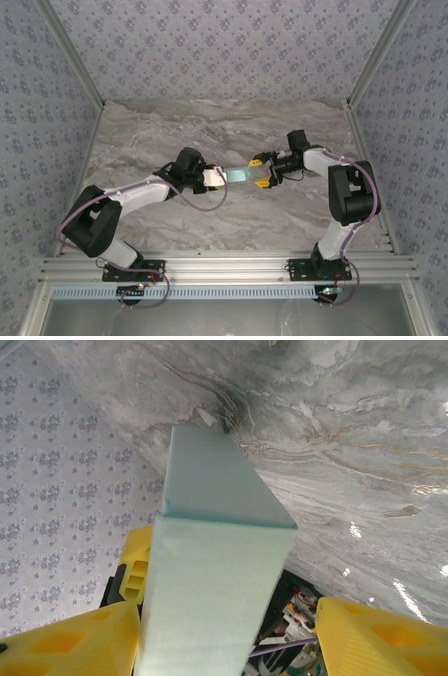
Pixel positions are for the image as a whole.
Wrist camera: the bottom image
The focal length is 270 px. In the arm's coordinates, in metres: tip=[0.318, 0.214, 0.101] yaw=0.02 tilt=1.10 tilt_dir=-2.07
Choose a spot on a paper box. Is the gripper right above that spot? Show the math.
Paper box: at (210, 585)
Spot straight below the gripper: (228, 611)
Offset right in the picture ~ -0.010 m
Offset up in the picture ~ 0.012 m
Picture right, in the arm's axes = (cos(yaw), sin(yaw)) = (cos(0.02), sin(0.02)) = (1.000, 0.020)
Picture up, in the arm's axes = (-sin(yaw), cos(yaw)) = (-0.020, 1.000)
Move = offset right * picture right + offset up * picture up = -0.010 * (1.000, 0.020) + 0.012 * (-0.020, 1.000) = (-0.010, 0.012) m
New position = tip + move = (0.318, 0.214) + (-0.010, 0.012) = (0.308, 0.226) m
Length of the move = sqrt((-0.010)**2 + 0.012**2) = 0.016 m
Lined up (within 0.02 m)? 0.016 < 0.02, so yes
